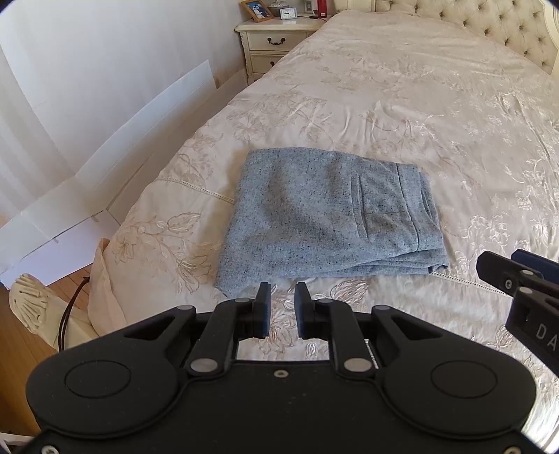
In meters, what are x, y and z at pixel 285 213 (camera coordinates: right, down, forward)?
(0.004, -0.018, 0.334)

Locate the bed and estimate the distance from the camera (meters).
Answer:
(419,105), 0.520 meters

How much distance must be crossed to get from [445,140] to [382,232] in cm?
32.7

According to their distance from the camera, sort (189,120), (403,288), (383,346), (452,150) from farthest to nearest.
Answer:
(189,120) → (452,150) → (403,288) → (383,346)

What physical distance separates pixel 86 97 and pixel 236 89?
41.40 inches

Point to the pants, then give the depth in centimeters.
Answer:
[328,216], 32.9 centimeters

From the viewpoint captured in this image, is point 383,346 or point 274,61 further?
point 274,61

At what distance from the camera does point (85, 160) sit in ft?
2.480

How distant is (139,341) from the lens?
0.208ft

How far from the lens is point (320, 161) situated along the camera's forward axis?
38.6 centimetres

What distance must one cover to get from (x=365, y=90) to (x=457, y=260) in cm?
45.5

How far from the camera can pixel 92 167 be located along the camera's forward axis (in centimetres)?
79.8

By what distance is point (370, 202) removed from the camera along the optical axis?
340 mm

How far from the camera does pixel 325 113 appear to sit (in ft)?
1.635

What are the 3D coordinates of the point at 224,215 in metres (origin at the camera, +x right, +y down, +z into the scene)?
(-0.084, -0.018, 0.374)

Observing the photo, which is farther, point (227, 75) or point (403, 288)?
point (227, 75)

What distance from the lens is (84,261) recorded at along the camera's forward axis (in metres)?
1.021

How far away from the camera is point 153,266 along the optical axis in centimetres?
33.3

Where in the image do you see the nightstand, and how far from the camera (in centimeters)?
(276, 45), 128.7 centimeters

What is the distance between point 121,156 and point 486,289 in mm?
1227
